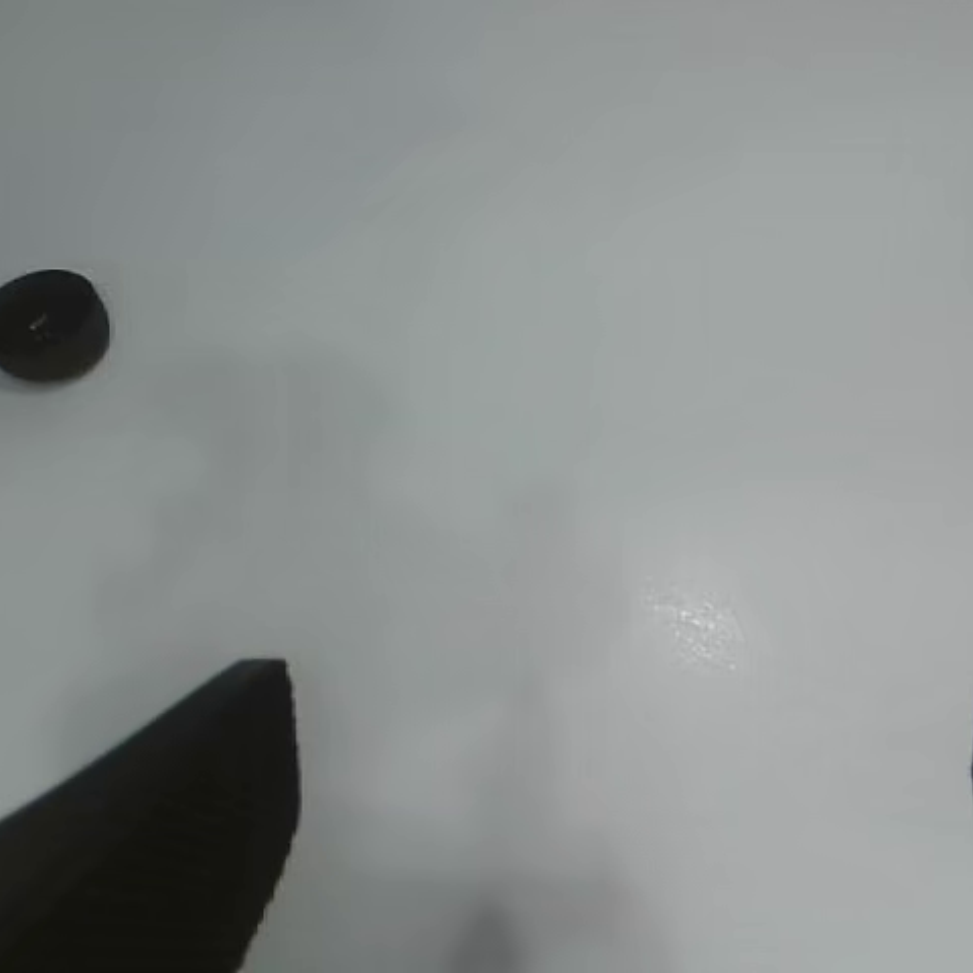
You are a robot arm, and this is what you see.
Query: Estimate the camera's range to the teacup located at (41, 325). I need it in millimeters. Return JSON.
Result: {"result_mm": 408}
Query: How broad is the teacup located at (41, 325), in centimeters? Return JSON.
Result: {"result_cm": 4.8}
